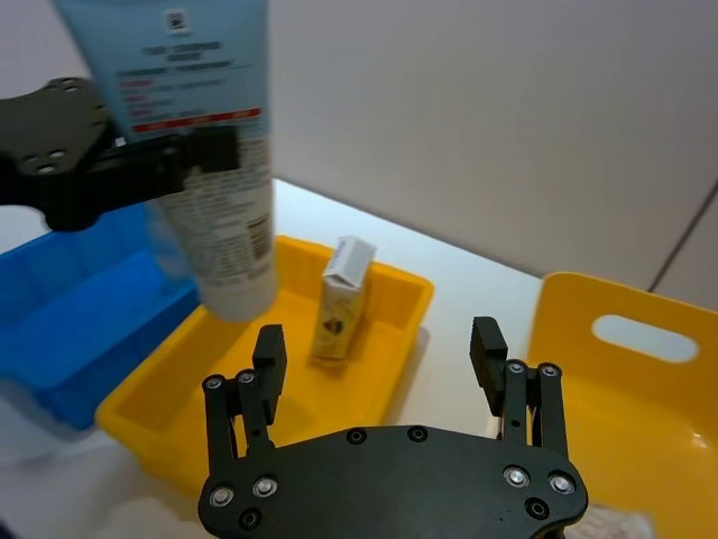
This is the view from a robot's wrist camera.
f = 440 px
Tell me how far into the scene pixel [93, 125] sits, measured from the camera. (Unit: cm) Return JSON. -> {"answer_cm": 17.5}
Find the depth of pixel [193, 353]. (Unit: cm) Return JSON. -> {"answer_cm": 37.8}
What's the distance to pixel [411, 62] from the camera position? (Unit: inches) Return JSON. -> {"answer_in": 19.4}
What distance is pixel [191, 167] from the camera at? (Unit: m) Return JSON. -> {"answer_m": 0.185}
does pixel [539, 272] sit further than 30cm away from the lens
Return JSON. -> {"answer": true}
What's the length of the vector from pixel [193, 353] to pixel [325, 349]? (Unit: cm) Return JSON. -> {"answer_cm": 11.8}
